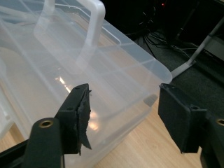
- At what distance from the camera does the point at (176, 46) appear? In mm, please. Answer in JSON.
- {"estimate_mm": 1793}
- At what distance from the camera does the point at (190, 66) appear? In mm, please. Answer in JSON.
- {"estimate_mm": 1596}
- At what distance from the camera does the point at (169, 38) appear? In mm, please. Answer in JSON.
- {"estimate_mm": 1693}
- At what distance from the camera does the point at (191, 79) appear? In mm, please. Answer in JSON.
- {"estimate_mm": 1502}
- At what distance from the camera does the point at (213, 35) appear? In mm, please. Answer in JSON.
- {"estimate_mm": 1331}
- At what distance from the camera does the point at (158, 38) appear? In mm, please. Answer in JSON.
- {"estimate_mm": 1860}
